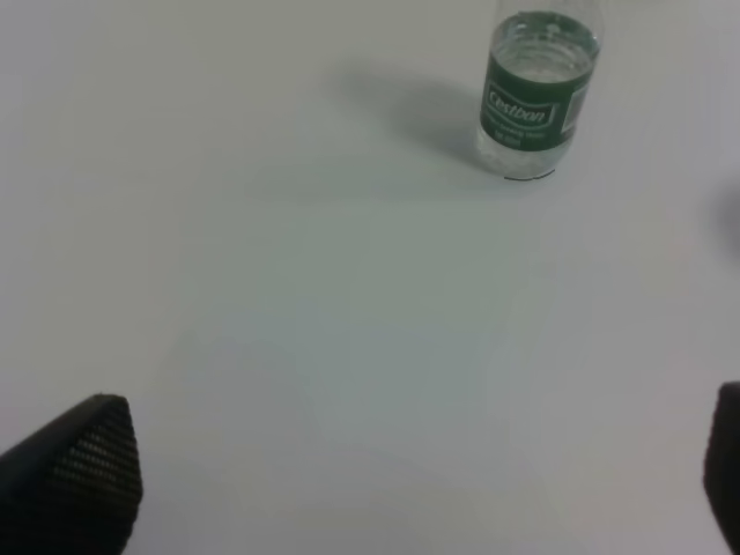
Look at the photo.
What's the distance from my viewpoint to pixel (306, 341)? 36 cm
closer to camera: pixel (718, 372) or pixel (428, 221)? pixel (718, 372)
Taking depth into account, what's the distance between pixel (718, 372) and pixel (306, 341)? 20 cm
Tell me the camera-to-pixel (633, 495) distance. 31 cm
